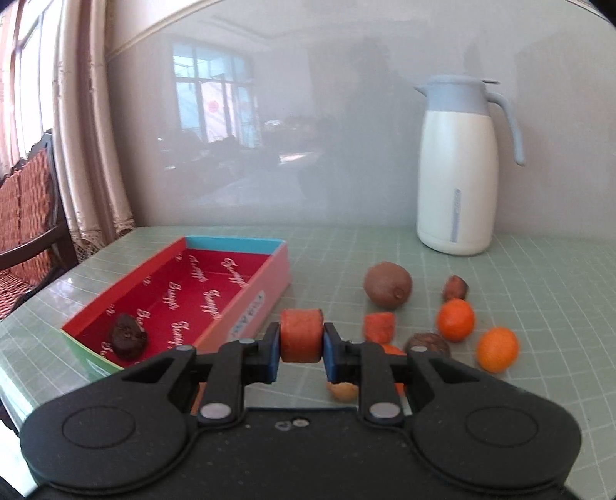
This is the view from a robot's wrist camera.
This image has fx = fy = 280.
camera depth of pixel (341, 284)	352 mm.
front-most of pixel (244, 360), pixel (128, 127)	Pixel (244, 360).
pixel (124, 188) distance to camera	695 mm.
